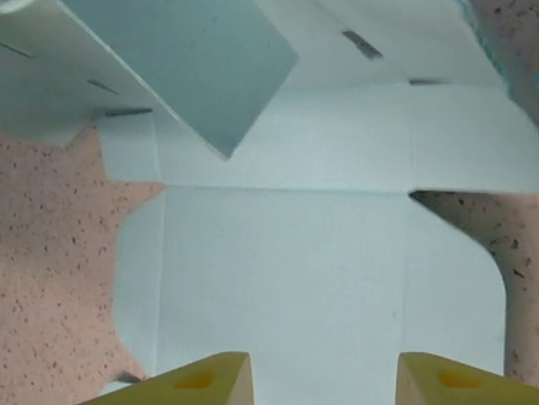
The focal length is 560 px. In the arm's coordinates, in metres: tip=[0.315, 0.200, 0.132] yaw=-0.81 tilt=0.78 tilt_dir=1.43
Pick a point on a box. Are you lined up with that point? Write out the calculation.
Box: pixel (313, 266)
Going straight down, the gripper lands at: (497, 309)
Gap right in the picture ≈ -0.075 m
Gap up in the picture ≈ 0.013 m
Picture right, in the arm's axes = (cos(yaw), sin(yaw)) = (cos(-0.81), sin(-0.81)) = (0.689, -0.724)
Picture up, in the arm's axes = (-sin(yaw), cos(yaw)) = (0.724, 0.689)
Move = gap right × picture right + gap up × picture up = -0.075 × (0.689, -0.724) + 0.013 × (0.724, 0.689) = (-0.042, 0.063) m
New position = tip + move = (0.315, 0.200) + (-0.042, 0.063) = (0.273, 0.263) m
Length of the move = √((-0.042)² + 0.063²) = 0.076 m
Lined up (within 0.02 m)? 0.076 ≥ 0.02, so no
